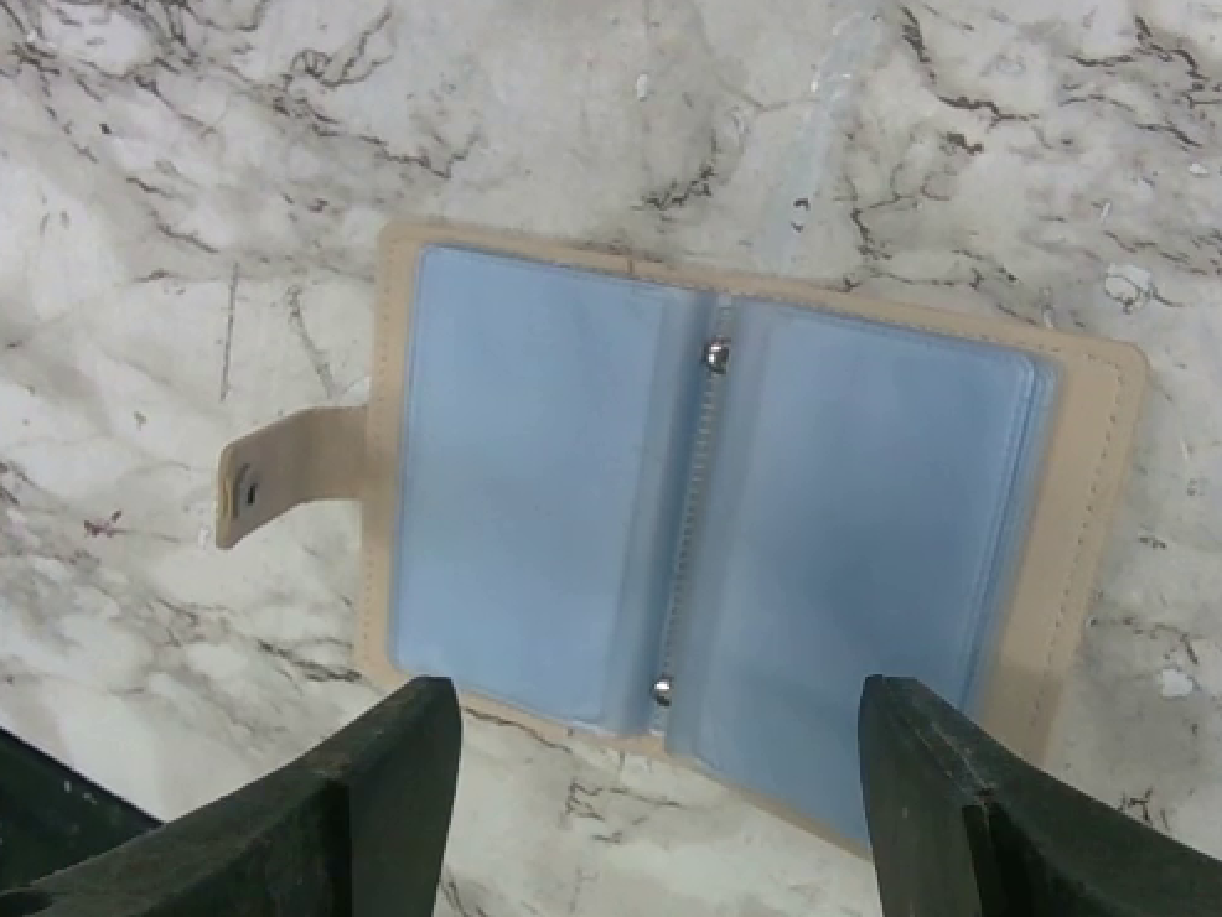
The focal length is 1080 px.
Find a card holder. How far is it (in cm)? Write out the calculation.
Position in the image: (734, 491)
Edges: (308, 410), (1081, 620)
Span in pixels = √((1081 - 308)² + (620 - 410)²) = 801 px
Actual span ≈ 16.8 cm
Depth = focal length · actual span / span in pixels = 1080 · 16.8 / 801 = 22.7 cm
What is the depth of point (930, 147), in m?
0.194
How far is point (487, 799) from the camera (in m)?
0.258
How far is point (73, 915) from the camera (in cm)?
6.9
